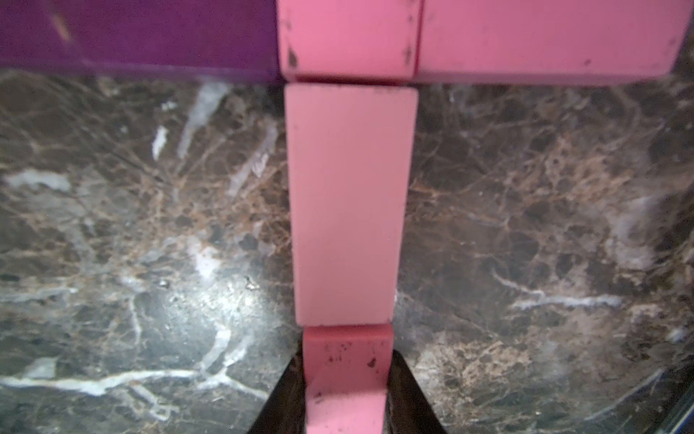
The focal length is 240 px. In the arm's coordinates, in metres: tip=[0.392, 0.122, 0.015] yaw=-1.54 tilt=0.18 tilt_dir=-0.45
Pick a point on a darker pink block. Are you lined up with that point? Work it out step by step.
Darker pink block: pixel (345, 394)
Where the gripper would land: (345, 362)
Offset right in the picture ≈ -0.001 m
Offset up in the picture ≈ 0.001 m
Picture right, in the arm's axes = (cos(yaw), sin(yaw)) = (cos(-1.54), sin(-1.54)) = (0.031, -1.000)
Picture up, in the arm's axes = (-sin(yaw), cos(yaw)) = (1.000, 0.031)
Move = offset right × picture right + offset up × picture up = -0.001 × (0.031, -1.000) + 0.001 × (1.000, 0.031) = (0.001, 0.001) m
Goal = tip + move = (0.392, 0.122) + (0.001, 0.001) = (0.393, 0.123) m
Distance to move = √(0.001² + 0.001²) = 0.001 m
Lined up (within 0.02 m)? 0.001 < 0.02, so yes
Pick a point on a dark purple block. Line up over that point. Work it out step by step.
Dark purple block: pixel (143, 34)
Where the gripper would land: (345, 362)
Offset right in the picture ≈ -0.042 m
Offset up in the picture ≈ 0.095 m
Picture right, in the arm's axes = (cos(yaw), sin(yaw)) = (cos(-1.54), sin(-1.54)) = (0.031, -1.000)
Picture up, in the arm's axes = (-sin(yaw), cos(yaw)) = (1.000, 0.031)
Move = offset right × picture right + offset up × picture up = -0.042 × (0.031, -1.000) + 0.095 × (1.000, 0.031) = (0.094, 0.045) m
Goal = tip + move = (0.392, 0.122) + (0.094, 0.045) = (0.486, 0.167) m
Distance to move = √(0.094² + 0.045²) = 0.104 m
Lined up to begin with (within 0.02 m)? 0.104 ≥ 0.02, so no
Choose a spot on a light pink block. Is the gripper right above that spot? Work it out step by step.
Light pink block: pixel (347, 202)
Where the gripper would land: (345, 362)
Offset right in the picture ≈ -0.001 m
Offset up in the picture ≈ 0.063 m
Picture right, in the arm's axes = (cos(yaw), sin(yaw)) = (cos(-1.54), sin(-1.54)) = (0.031, -1.000)
Picture up, in the arm's axes = (-sin(yaw), cos(yaw)) = (1.000, 0.031)
Move = offset right × picture right + offset up × picture up = -0.001 × (0.031, -1.000) + 0.063 × (1.000, 0.031) = (0.063, 0.003) m
Goal = tip + move = (0.392, 0.122) + (0.063, 0.003) = (0.455, 0.125) m
Distance to move = √(0.063² + 0.003²) = 0.063 m
Lined up (within 0.02 m)? 0.063 ≥ 0.02, so no
